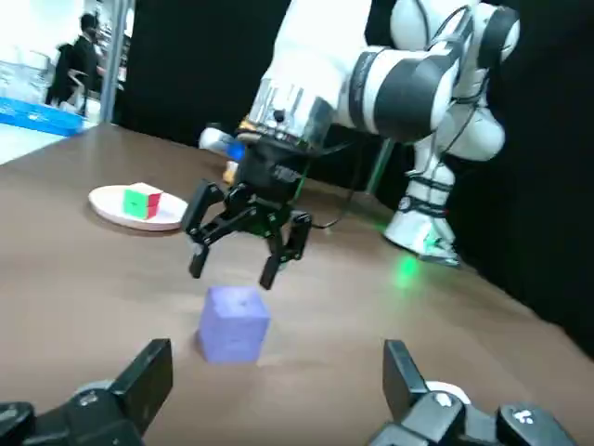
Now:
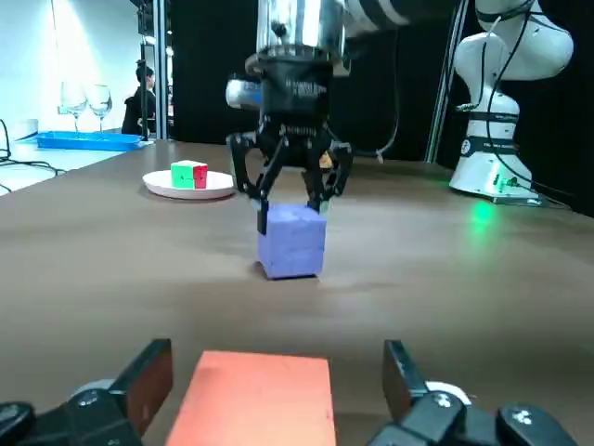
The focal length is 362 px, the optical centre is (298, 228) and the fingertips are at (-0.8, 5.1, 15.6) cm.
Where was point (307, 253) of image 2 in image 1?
[247, 344]
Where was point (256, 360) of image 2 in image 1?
out of view
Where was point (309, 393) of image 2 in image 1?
out of view
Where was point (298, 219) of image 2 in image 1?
[243, 314]
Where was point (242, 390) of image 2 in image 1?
out of view
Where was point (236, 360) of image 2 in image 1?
out of view
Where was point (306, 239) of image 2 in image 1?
[248, 332]
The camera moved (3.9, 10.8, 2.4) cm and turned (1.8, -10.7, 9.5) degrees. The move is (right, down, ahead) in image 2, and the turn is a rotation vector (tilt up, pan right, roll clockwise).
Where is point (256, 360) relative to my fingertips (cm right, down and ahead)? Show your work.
Same point in image 1: out of view, so can't triangulate
Estimated depth ≈ 16.9 cm
Right of the camera = (x - centre x) * depth / focal length = (256 - 298) * 16.9 / 362 = -2.0 cm
Down from the camera = (y - centre y) * depth / focal length = (360 - 228) * 16.9 / 362 = 6.2 cm
From the fingertips = (right, down, depth) - fingertips = (-2.0, 6.2, 16.9) - (-0.8, 5.1, 15.6) = (-1.2, 1.1, 1.3) cm
Is that point where the fingertips would close? maybe
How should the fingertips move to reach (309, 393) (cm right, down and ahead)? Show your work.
Same point in image 1: out of view, so can't triangulate
Estimated depth ≈ 15.1 cm
Right of the camera = (x - centre x) * depth / focal length = (309 - 298) * 15.1 / 362 = 0.5 cm
Down from the camera = (y - centre y) * depth / focal length = (393 - 228) * 15.1 / 362 = 6.9 cm
From the fingertips = (right, down, depth) - fingertips = (0.5, 6.9, 15.1) - (-0.8, 5.1, 15.6) = (1.3, 1.8, -0.5) cm
Is that point where the fingertips would close? no
